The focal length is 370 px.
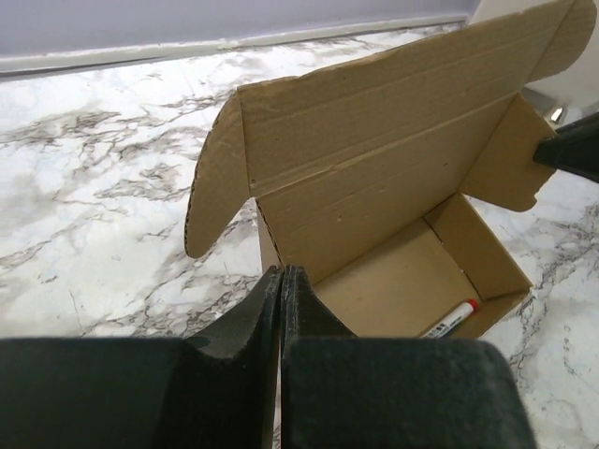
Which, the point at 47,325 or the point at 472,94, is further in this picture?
the point at 47,325

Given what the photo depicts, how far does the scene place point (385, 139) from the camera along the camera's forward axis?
174mm

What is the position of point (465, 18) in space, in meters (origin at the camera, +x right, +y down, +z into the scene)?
(0.266, -0.345, 0.593)

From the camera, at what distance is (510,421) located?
0.030m

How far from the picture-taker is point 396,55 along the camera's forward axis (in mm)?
138

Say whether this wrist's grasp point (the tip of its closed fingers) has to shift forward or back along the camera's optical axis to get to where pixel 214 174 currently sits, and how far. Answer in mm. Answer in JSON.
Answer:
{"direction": "back", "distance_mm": 21}

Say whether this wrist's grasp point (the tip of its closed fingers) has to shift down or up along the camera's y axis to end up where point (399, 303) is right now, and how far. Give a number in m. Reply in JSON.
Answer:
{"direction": "down", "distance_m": 0.041}

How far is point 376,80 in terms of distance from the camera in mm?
141

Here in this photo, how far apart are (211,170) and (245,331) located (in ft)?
0.214

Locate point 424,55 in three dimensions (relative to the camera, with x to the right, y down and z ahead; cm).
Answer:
(4.8, -6.9, 14.5)

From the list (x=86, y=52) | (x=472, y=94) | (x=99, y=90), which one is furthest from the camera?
(x=86, y=52)

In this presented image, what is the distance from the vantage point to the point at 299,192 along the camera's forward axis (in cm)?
16.8

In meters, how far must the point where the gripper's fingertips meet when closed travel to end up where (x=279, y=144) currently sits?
0.052

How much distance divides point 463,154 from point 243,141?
163 mm

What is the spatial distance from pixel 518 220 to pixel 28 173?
0.462 m

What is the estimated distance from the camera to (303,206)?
179mm

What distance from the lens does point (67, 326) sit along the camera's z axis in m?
0.253

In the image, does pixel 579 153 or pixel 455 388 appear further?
pixel 579 153

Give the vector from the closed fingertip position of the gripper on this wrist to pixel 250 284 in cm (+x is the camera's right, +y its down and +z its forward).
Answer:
(-3.4, 2.5, 14.2)

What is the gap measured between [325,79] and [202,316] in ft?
0.668

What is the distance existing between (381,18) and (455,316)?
0.460 metres

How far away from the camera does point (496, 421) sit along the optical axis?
0.097ft

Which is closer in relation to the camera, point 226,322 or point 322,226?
point 226,322

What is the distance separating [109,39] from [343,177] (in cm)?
38.0

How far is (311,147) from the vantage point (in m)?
0.148

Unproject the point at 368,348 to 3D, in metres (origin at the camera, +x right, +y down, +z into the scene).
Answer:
(0.006, 0.011, 0.033)

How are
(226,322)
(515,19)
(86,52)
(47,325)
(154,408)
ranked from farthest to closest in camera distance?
(86,52)
(47,325)
(515,19)
(226,322)
(154,408)
